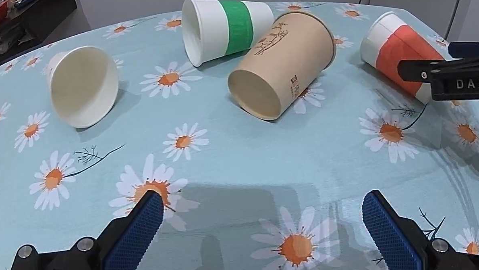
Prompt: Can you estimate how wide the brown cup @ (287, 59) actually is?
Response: 5.4 centimeters

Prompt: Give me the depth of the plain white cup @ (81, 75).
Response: 18.5 centimeters

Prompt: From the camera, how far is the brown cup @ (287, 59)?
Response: 18.2 centimeters

